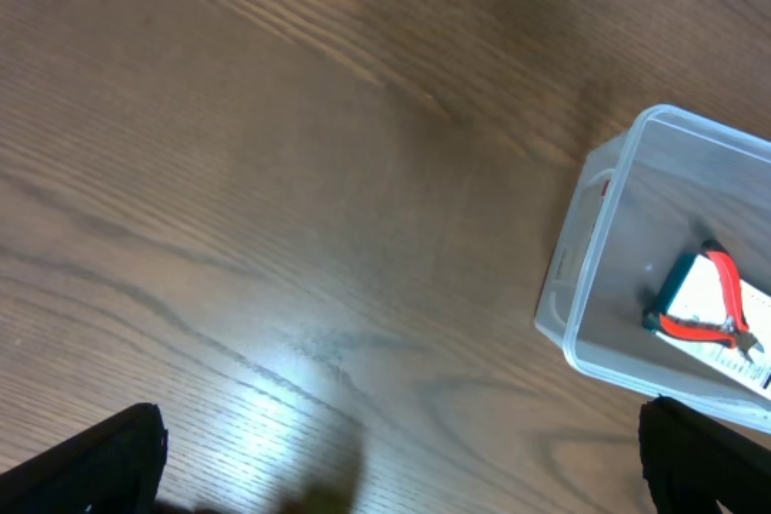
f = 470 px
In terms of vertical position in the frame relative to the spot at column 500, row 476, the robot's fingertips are further up.
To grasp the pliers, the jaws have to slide right.
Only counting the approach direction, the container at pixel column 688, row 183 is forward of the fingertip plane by 32.3cm.
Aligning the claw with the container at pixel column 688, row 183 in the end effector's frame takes 23.9cm to the right and 4.6cm down.
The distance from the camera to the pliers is 38.1cm.
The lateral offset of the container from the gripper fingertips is 23.9cm to the right.
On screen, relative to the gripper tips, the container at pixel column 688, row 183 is higher.
